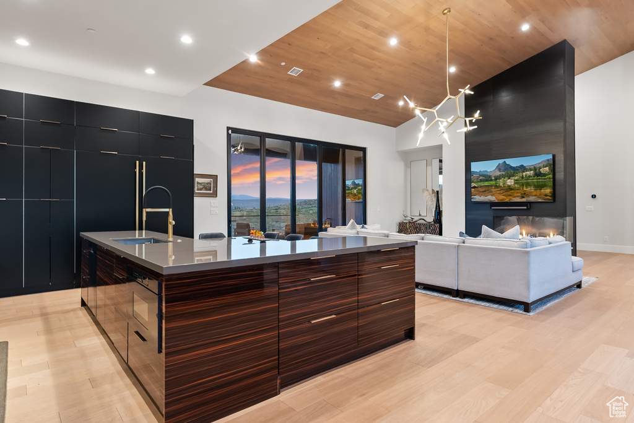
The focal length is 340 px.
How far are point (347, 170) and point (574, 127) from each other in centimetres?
503

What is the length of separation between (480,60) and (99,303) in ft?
23.8

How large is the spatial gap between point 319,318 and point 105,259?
1.84 metres

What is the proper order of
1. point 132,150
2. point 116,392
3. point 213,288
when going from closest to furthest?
point 213,288 < point 116,392 < point 132,150

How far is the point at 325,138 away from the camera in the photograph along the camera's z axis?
7.86 meters

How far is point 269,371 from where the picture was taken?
1.93m

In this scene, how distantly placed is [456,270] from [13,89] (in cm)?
596

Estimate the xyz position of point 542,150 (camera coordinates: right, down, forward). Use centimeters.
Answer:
(440, -120, 672)

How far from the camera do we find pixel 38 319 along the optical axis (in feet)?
10.9

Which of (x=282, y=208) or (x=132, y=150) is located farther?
(x=282, y=208)

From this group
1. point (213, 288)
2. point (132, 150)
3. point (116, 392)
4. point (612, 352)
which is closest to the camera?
point (213, 288)

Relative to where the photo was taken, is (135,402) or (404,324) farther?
(404,324)

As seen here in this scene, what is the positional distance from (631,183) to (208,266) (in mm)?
9520

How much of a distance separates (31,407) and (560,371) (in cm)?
318

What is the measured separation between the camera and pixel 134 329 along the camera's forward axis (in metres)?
2.05

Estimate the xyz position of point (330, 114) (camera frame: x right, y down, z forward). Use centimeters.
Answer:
(31, -223, 791)

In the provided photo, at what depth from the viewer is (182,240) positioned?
2.90 metres

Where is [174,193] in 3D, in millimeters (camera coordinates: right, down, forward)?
(-2123, -268, 5129)

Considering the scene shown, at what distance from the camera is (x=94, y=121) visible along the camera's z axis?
452cm

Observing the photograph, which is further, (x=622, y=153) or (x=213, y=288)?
(x=622, y=153)

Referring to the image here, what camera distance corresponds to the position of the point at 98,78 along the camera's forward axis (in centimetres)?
474

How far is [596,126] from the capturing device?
7.99 m

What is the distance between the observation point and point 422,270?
4547 mm
